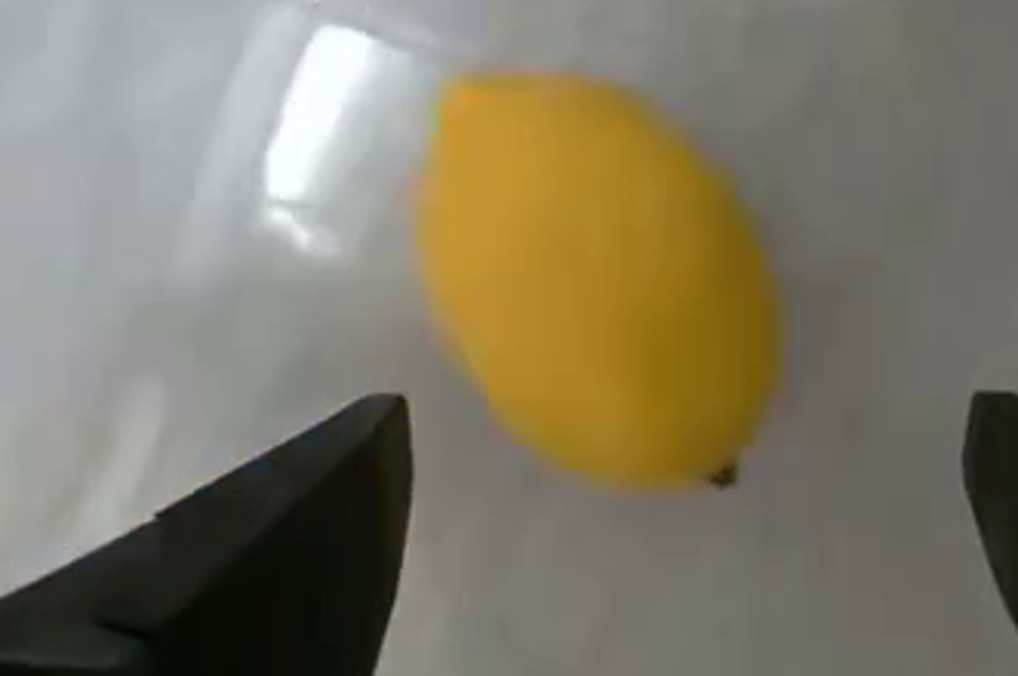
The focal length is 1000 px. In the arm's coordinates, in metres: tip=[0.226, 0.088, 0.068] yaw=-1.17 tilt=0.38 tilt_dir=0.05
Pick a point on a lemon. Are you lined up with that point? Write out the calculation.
Lemon: pixel (595, 284)
Going straight down, the gripper lands at: (630, 400)
Offset right in the picture ≈ -0.006 m
Offset up in the picture ≈ 0.018 m
Picture right, in the arm's axes = (cos(yaw), sin(yaw)) = (cos(-1.17), sin(-1.17)) = (0.390, -0.921)
Picture up, in the arm's axes = (-sin(yaw), cos(yaw)) = (0.921, 0.390)
Move = offset right · picture right + offset up · picture up = -0.006 · (0.390, -0.921) + 0.018 · (0.921, 0.390) = (0.014, 0.013) m
Goal = tip + move = (0.226, 0.088) + (0.014, 0.013) = (0.240, 0.101) m
Length of the move = √(0.014² + 0.013²) = 0.019 m
Lined up (within 0.02 m)? 0.019 < 0.02, so yes
